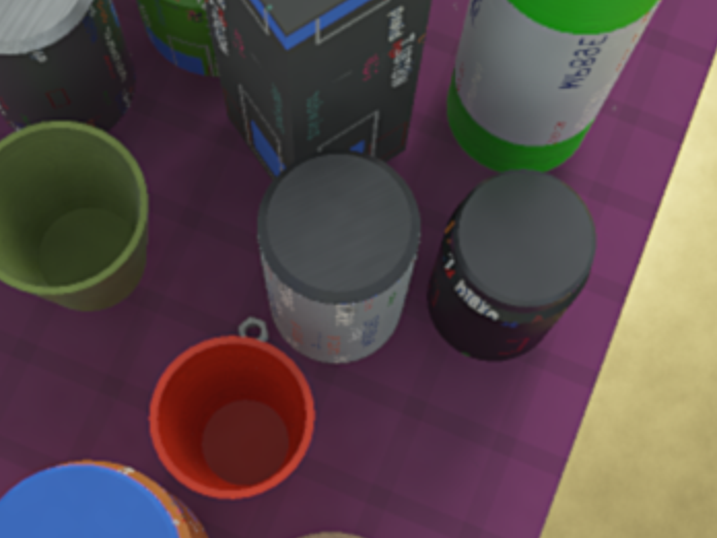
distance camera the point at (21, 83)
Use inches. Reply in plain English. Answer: It's 20.3 in away.
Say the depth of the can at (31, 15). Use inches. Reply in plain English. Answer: Approximately 19.3 in.
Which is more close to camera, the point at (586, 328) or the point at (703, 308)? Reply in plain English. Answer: The point at (586, 328) is closest.
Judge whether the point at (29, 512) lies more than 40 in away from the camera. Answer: No.
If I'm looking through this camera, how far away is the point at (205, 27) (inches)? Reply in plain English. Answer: About 21.7 in.
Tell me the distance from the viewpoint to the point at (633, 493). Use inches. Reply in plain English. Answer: The camera is 58.6 in from the point at (633, 493).
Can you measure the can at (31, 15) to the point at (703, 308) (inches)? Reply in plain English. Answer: ~49.2 in
